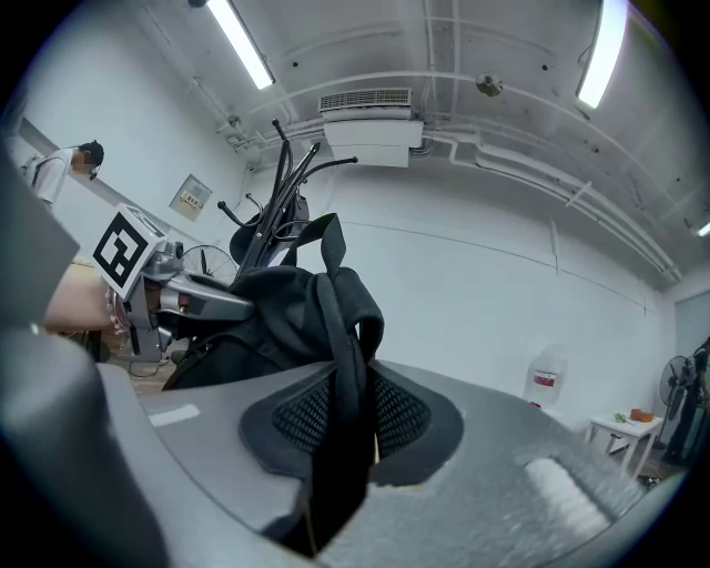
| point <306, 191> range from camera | 76 in. |
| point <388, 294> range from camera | 53 in. |
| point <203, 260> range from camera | 57 in. |
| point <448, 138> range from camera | 41 in. |
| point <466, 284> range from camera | 48 in. |
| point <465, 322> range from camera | 45 in. |
